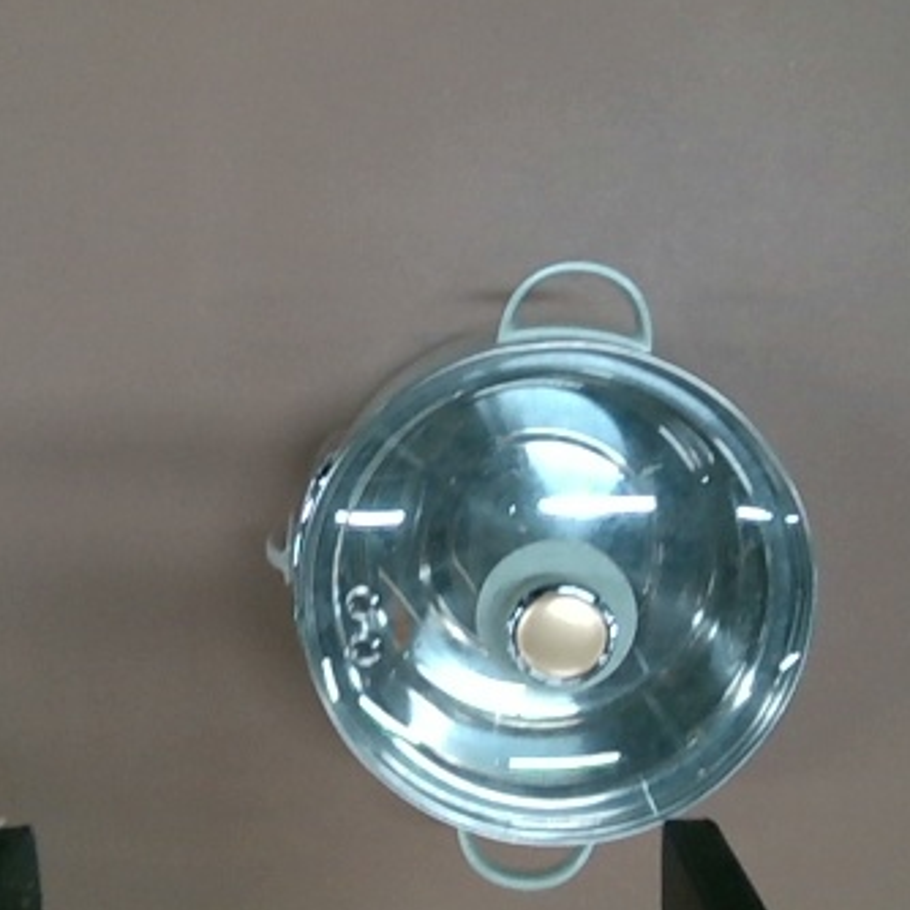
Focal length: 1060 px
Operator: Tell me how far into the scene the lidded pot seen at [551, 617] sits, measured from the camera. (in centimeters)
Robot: 44.1 cm
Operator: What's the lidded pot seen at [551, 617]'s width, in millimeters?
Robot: 241 mm
